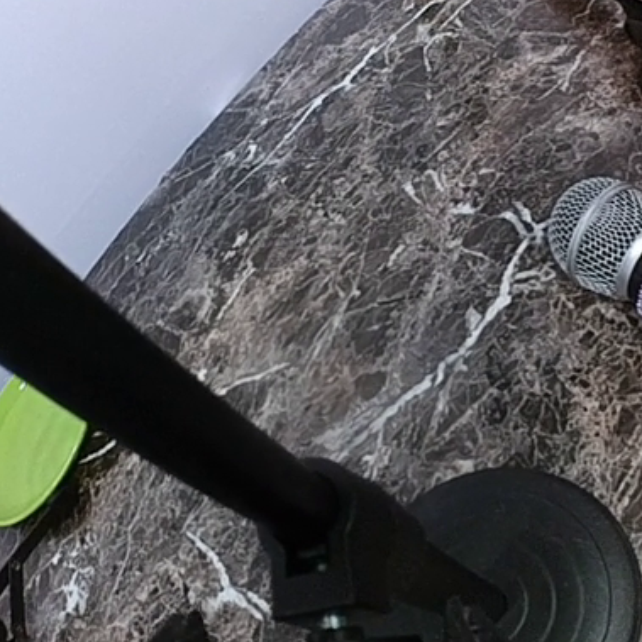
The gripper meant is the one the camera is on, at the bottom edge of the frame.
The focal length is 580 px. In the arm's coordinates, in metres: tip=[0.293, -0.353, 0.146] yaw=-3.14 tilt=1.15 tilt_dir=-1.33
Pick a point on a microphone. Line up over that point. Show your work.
Microphone: pixel (614, 241)
Going straight down, the gripper lands at: (325, 637)
Offset right in the image ≈ 0.085 m
Offset up in the image ≈ 0.140 m
Image right, in the arm's axes = (cos(yaw), sin(yaw)) = (cos(-3.14), sin(-3.14)) = (-1.000, -0.002)
Image up, in the arm's axes = (-sin(yaw), cos(yaw)) = (0.002, -1.000)
Move = offset right × image right + offset up × image up = 0.085 × (-1.000, -0.002) + 0.140 × (0.002, -1.000) = (-0.085, -0.140) m
Goal = tip + move = (0.293, -0.353) + (-0.085, -0.140) = (0.208, -0.493) m
Distance to move = √((-0.085)² + (-0.140)²) = 0.164 m
Lined up before moving (within 0.02 m)? 0.164 ≥ 0.02, so no
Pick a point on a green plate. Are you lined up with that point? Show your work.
Green plate: pixel (29, 437)
Going straight down, the gripper lands at: (325, 637)
Offset right in the image ≈ -0.322 m
Offset up in the image ≈ 0.176 m
Image right, in the arm's axes = (cos(yaw), sin(yaw)) = (cos(-3.14), sin(-3.14)) = (-1.000, -0.002)
Image up, in the arm's axes = (-sin(yaw), cos(yaw)) = (0.002, -1.000)
Move = offset right × image right + offset up × image up = -0.322 × (-1.000, -0.002) + 0.176 × (0.002, -1.000) = (0.322, -0.175) m
Goal = tip + move = (0.293, -0.353) + (0.322, -0.175) = (0.615, -0.528) m
Distance to move = √(0.322² + (-0.175)²) = 0.366 m
Lined up (within 0.02 m)? 0.366 ≥ 0.02, so no
